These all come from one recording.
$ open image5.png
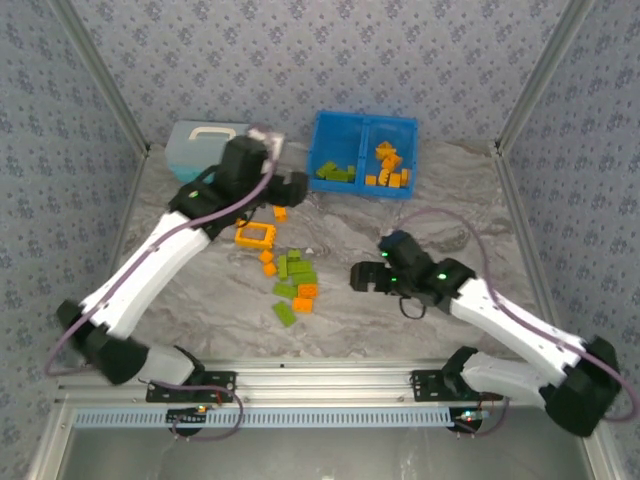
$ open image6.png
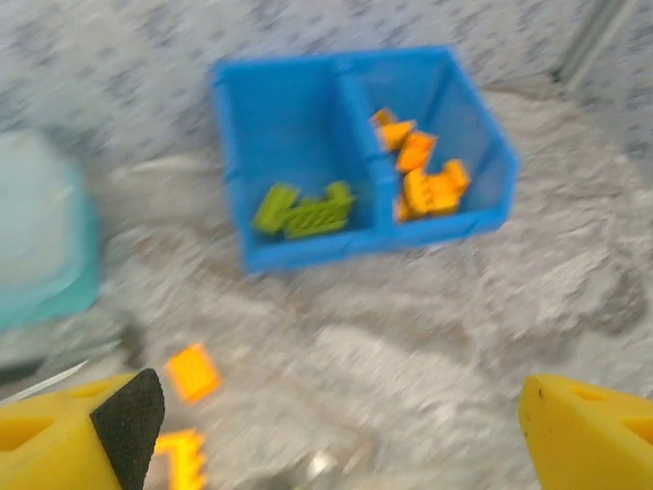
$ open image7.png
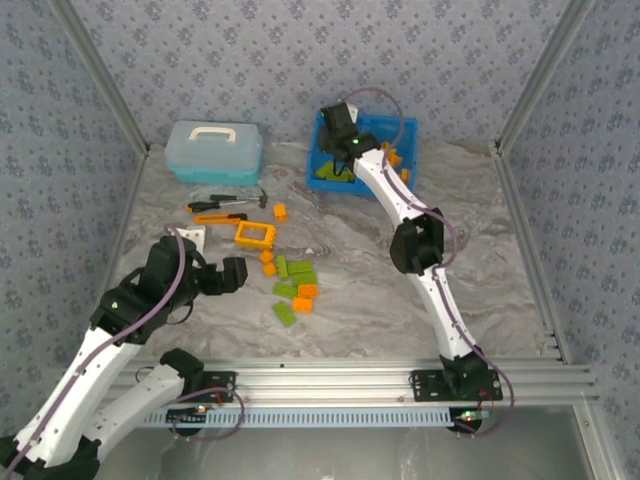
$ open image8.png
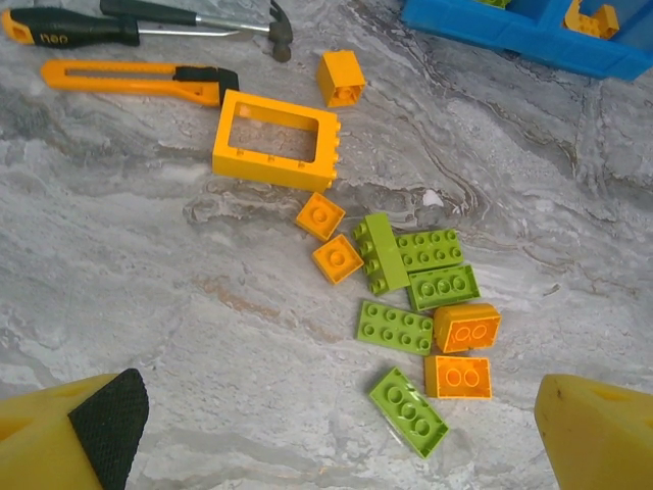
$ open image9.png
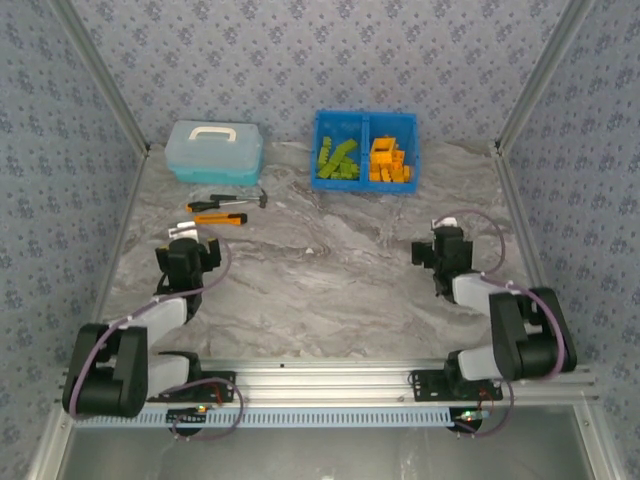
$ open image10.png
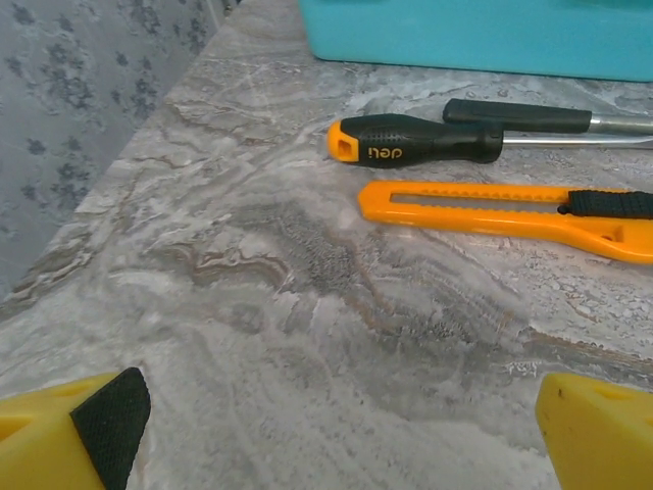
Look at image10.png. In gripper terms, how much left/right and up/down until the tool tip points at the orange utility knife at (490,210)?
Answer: right 77 mm; up 1 mm
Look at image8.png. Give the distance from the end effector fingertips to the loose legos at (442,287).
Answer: about 276 mm
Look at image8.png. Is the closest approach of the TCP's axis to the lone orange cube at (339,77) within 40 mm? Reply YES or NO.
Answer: NO
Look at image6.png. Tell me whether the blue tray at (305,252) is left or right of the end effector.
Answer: left
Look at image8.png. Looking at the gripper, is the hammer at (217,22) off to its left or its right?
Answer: left
